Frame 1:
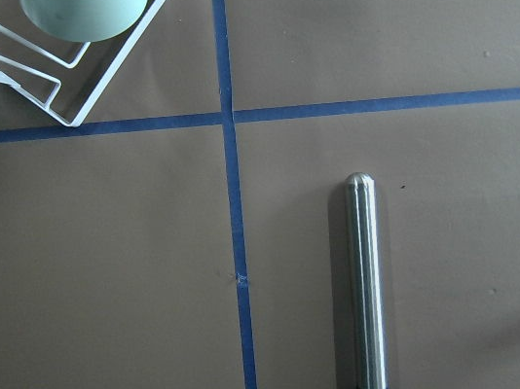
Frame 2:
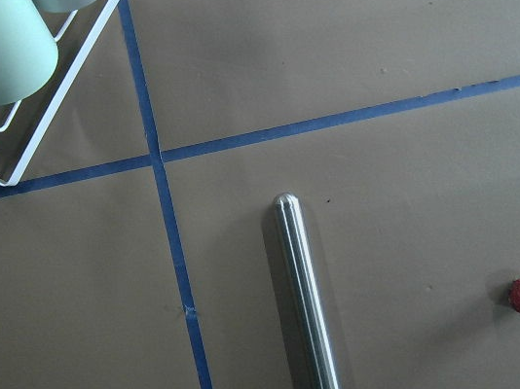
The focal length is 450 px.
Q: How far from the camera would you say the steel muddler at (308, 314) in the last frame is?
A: Somewhere near 37.2cm.
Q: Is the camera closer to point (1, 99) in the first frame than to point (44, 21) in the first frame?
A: No
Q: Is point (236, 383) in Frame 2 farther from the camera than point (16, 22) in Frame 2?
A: Yes
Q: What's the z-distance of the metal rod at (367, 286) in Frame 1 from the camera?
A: Somewhere near 35.8cm.
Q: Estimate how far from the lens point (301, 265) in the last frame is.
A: Somewhere near 37.3cm.
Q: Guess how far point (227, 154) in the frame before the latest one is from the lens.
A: About 36.2cm from the camera.
